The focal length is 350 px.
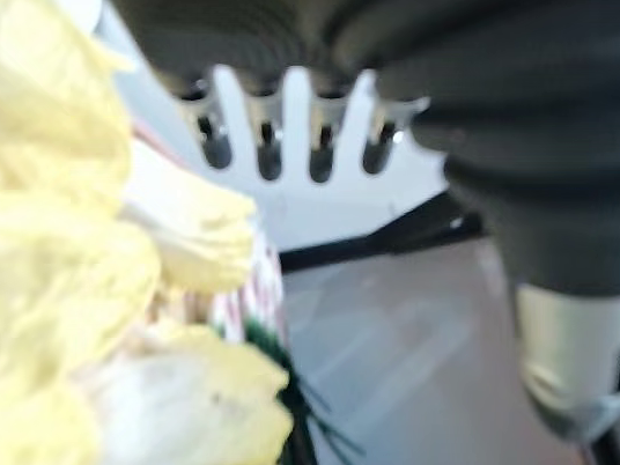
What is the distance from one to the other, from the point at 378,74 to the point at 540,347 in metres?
0.08

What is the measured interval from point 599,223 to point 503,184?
0.057 feet

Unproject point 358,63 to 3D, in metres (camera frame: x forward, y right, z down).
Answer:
(0.074, 0.010, -0.034)

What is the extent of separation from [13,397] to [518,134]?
0.14 m

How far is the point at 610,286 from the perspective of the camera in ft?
0.25

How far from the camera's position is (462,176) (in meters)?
0.08

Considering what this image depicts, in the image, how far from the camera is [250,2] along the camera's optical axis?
0.250 feet

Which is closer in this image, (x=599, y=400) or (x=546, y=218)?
(x=546, y=218)

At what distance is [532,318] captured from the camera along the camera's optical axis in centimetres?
9.1

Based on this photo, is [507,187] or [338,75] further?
[338,75]

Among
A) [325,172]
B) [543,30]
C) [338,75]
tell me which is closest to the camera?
[543,30]

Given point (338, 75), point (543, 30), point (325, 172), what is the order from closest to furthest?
point (543, 30) < point (338, 75) < point (325, 172)

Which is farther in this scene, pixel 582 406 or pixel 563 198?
pixel 582 406

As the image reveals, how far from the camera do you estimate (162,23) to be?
85 millimetres

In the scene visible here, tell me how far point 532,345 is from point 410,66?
0.268 ft

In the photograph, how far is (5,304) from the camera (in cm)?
9.5

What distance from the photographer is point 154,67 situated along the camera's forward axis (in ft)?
0.33

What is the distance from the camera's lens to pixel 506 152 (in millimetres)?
66

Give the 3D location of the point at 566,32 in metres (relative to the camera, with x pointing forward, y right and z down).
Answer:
(0.049, 0.034, -0.027)

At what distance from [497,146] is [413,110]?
0.06 metres

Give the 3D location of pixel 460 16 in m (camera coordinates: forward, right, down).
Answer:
(0.055, 0.022, -0.032)

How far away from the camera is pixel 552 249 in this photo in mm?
74

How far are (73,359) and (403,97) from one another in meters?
0.12
